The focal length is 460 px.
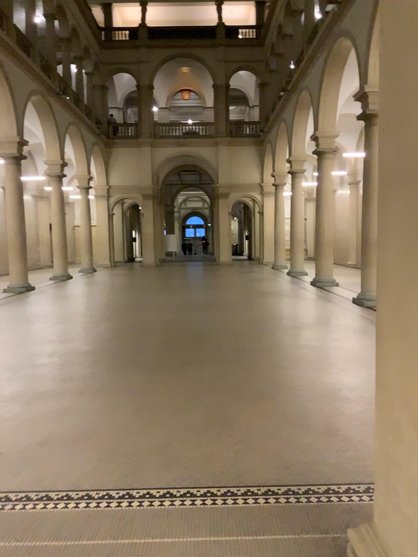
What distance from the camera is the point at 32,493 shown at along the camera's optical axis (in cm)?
282

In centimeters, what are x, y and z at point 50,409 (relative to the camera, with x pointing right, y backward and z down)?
(-143, -418, 124)

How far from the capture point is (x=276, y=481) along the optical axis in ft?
9.55

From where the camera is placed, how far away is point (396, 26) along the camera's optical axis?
169 cm

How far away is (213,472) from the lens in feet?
9.93

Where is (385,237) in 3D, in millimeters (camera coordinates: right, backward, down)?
(722, -1884, -143)

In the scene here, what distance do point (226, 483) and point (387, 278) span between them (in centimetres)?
175

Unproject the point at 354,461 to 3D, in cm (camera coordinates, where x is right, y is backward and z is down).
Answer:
(100, -314, 128)

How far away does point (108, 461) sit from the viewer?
3.20m

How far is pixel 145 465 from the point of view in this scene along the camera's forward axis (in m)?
3.13

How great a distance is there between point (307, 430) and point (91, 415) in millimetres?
1831

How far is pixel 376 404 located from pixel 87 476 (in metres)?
1.99

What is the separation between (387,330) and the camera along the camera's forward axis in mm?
1884

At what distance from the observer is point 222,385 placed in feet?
15.4

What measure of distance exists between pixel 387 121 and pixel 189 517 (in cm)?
223

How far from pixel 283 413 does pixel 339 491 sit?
1214 millimetres

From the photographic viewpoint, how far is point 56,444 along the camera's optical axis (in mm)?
3496
